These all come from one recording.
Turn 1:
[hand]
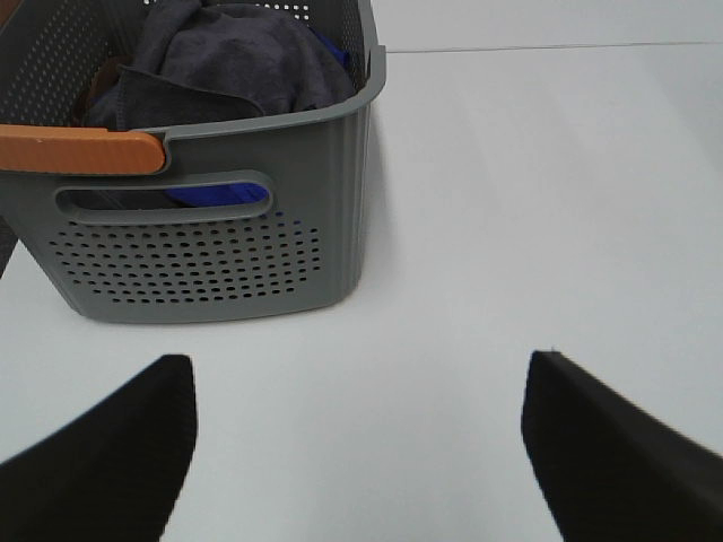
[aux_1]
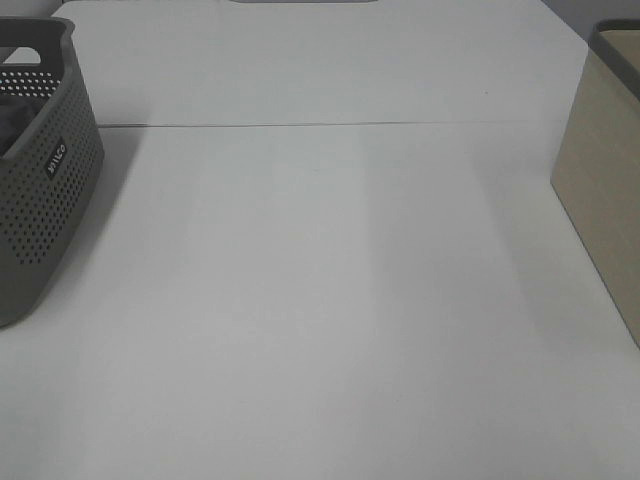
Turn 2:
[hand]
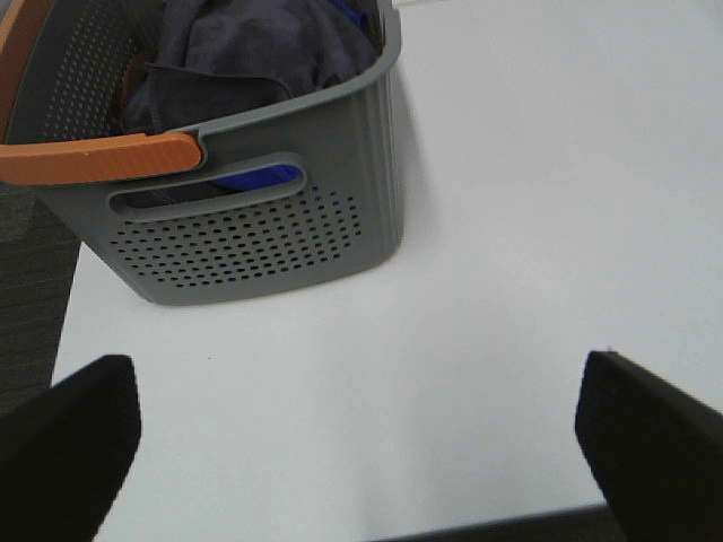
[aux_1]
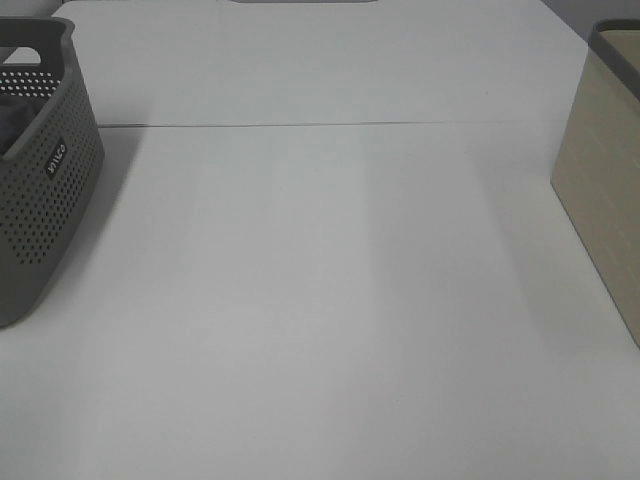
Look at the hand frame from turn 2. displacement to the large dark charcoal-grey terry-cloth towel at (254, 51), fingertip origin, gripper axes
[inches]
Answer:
It's 3.4 inches to the left, 2.3 inches up and 16.5 inches forward.
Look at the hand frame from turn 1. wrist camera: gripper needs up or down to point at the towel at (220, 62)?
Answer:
Go up.
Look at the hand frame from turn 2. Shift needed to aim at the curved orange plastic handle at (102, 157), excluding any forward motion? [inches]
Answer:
Slide 5.2 inches to the left and 0.4 inches up.
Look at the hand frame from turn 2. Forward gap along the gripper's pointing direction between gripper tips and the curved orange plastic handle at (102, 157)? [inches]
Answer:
Roughly 7.6 inches.
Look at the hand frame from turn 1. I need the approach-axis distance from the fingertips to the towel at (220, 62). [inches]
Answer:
The towel at (220, 62) is 16.4 inches ahead.
